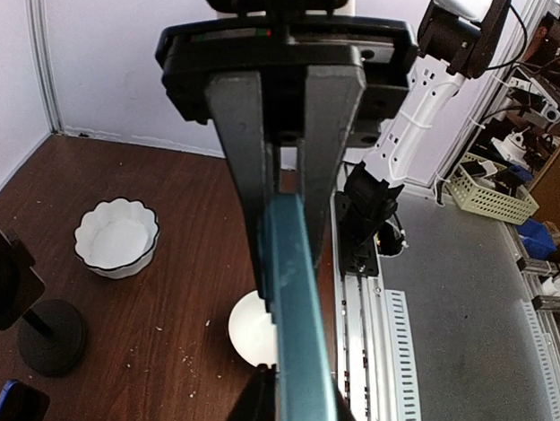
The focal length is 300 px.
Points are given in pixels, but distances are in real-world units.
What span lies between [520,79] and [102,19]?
2.895ft

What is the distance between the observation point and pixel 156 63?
1.812 feet

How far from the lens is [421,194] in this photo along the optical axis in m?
0.688

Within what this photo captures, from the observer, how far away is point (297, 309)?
60 millimetres

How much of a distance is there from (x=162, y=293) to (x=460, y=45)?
1.690 feet

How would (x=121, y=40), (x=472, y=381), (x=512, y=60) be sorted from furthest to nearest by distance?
(x=121, y=40), (x=512, y=60), (x=472, y=381)

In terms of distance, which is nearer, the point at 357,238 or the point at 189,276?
the point at 189,276

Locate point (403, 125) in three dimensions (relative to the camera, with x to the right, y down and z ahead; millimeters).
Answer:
(168, -117, 379)

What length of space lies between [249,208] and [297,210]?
0.022 meters

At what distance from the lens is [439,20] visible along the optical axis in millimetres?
284

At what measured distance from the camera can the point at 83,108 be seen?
0.625 metres

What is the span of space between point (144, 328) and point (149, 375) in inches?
2.60

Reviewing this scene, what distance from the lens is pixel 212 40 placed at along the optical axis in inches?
3.77

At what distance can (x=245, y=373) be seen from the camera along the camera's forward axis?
0.348 metres

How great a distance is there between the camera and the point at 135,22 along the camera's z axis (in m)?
0.488

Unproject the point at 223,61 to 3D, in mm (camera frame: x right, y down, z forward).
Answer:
(-19, -50, 93)

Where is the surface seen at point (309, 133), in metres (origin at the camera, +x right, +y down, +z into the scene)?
(0.009, -0.024, 0.093)

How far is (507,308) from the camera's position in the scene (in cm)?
48.5

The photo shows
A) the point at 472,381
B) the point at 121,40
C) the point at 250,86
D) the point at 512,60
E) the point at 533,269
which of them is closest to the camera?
the point at 250,86

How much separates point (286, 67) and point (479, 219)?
30.75 inches

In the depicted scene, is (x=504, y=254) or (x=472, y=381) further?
(x=504, y=254)

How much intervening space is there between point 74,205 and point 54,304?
21.2 cm

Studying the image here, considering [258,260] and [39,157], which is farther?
[39,157]
